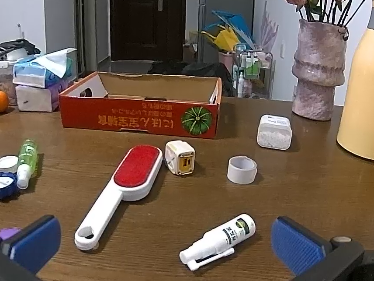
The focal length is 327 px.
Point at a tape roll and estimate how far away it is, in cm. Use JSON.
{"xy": [242, 170], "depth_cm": 46.8}
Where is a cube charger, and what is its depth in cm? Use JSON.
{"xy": [180, 157], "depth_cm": 48.2}
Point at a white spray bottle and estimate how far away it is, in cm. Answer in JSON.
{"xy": [220, 241], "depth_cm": 33.0}
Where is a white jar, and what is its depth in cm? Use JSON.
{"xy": [274, 131], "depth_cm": 57.8}
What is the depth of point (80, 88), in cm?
72.2
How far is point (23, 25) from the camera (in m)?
2.717
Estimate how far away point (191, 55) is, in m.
4.385
